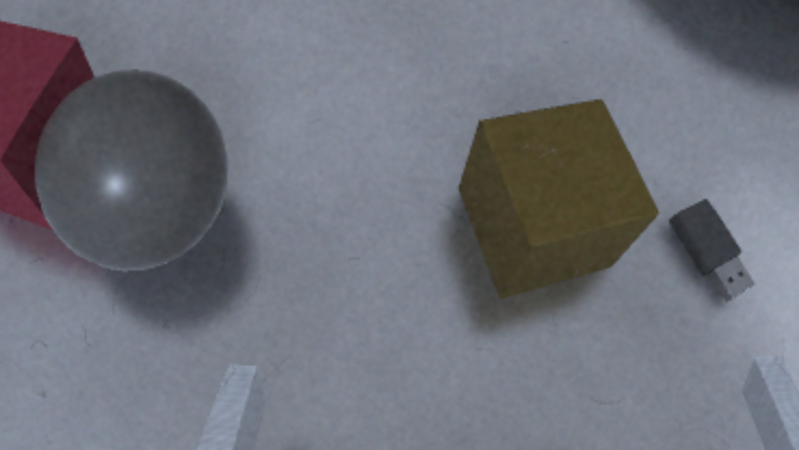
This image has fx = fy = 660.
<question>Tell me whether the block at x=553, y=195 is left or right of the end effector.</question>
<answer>right</answer>
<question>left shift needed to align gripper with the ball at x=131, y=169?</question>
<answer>yes</answer>
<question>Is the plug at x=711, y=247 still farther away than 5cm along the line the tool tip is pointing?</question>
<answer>yes</answer>
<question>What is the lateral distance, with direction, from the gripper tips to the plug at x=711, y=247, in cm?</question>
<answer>7.6cm right</answer>
